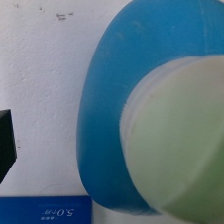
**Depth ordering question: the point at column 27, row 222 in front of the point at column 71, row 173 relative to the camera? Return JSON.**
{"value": true}

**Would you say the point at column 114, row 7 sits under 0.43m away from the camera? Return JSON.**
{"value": true}

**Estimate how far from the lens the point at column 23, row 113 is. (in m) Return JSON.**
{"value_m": 0.227}

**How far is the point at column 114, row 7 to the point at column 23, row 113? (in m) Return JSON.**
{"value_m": 0.144}

